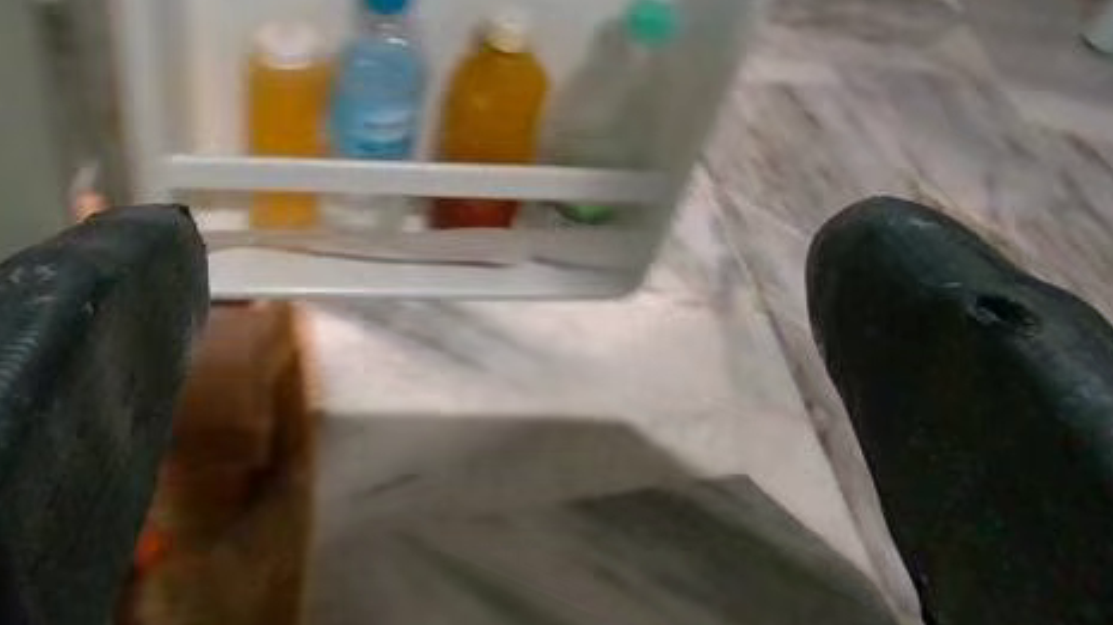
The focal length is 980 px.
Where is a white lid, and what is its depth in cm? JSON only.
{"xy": [283, 44], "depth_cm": 56.8}
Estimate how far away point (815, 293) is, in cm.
10.5
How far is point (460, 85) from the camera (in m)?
0.609
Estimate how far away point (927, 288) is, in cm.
8.4
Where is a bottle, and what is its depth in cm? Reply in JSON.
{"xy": [496, 92], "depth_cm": 59.8}
